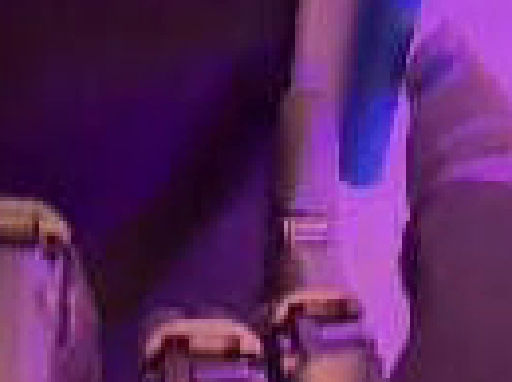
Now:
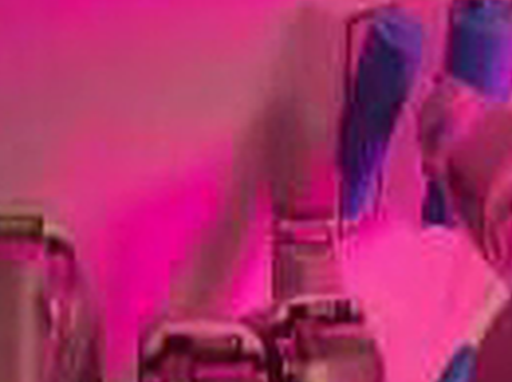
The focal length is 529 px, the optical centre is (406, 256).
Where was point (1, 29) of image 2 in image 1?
out of view
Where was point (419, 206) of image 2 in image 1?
out of view
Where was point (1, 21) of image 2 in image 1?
out of view
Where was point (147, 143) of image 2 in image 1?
out of view
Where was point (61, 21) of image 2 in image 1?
out of view
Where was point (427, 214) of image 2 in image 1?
out of view
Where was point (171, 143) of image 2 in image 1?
out of view
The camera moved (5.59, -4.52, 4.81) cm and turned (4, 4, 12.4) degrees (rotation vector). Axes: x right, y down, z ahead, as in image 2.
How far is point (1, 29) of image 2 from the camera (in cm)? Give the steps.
Same point in image 1: out of view, so can't triangulate
Estimated depth: about 6.7 cm
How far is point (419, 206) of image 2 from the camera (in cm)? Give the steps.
Same point in image 1: out of view, so can't triangulate
Estimated depth: about 17.6 cm
